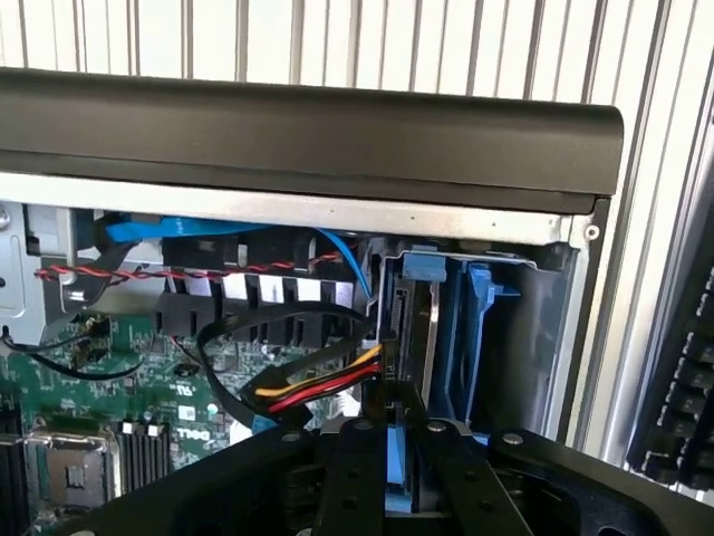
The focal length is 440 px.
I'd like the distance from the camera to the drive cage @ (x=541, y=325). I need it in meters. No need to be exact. The drive cage @ (x=541, y=325) sits about 0.19 m away.
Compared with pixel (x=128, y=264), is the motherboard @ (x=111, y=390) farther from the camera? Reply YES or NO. YES
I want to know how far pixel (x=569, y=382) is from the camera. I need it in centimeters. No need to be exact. The depth is 16 cm.
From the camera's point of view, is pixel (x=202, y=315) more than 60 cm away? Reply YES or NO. NO
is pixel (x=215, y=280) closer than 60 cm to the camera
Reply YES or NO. YES
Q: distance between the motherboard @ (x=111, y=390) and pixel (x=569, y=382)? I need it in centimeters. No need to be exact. My estimate is 33 cm.
